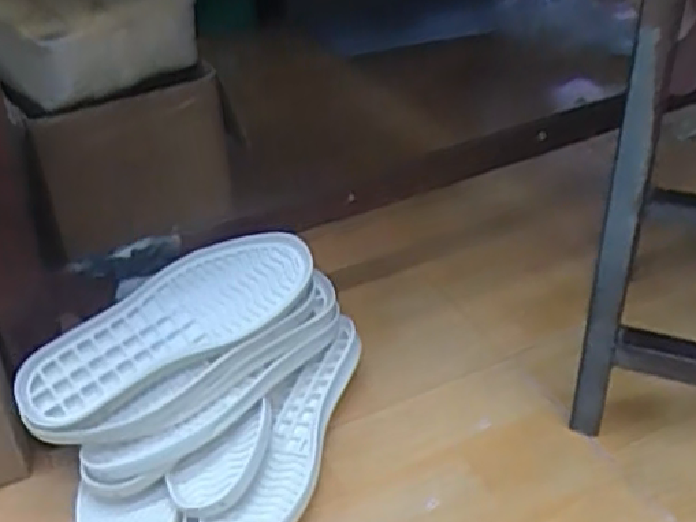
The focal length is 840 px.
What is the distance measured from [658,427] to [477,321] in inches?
9.66

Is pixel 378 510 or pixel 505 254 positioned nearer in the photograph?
pixel 378 510

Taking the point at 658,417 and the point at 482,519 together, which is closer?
the point at 482,519

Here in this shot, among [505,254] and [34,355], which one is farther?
[505,254]

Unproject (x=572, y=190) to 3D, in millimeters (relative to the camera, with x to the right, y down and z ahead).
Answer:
(300, -94, 1120)

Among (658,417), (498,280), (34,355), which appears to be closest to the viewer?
(34,355)

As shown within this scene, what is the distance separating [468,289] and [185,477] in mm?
447

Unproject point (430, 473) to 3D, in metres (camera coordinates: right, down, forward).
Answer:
(0.079, 0.204, 0.801)

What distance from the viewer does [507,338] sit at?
38.35 inches

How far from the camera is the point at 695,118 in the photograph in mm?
1349

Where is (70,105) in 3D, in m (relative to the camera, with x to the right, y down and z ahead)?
(-0.305, -0.170, 0.917)

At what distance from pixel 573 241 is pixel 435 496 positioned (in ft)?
1.385

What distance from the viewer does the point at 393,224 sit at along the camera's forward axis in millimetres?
1140

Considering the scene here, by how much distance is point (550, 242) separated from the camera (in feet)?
3.560

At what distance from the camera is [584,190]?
3.620 ft

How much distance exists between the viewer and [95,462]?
0.750m

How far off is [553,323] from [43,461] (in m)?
0.576

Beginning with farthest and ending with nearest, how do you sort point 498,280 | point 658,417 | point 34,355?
point 498,280
point 658,417
point 34,355

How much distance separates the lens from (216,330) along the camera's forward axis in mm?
792

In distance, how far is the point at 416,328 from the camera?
0.994 meters

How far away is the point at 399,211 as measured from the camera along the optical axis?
1154 mm

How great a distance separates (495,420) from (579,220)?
338mm

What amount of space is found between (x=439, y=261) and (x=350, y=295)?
136mm
